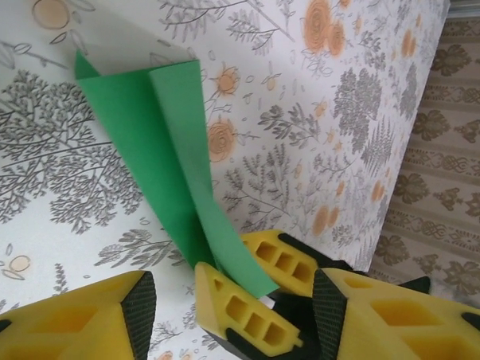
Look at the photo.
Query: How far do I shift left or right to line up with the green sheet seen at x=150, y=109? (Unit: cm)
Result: 4.0 centimeters left.
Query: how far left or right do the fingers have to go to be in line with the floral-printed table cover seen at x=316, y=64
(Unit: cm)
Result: 7.6 centimeters right.
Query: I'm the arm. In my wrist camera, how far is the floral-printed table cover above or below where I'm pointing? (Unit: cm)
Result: 3.5 centimeters up.
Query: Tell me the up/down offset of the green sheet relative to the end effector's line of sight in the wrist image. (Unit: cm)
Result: 3.2 centimeters up.
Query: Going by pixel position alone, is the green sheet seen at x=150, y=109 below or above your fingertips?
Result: Above.
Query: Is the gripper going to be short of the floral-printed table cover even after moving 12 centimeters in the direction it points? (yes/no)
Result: Yes.
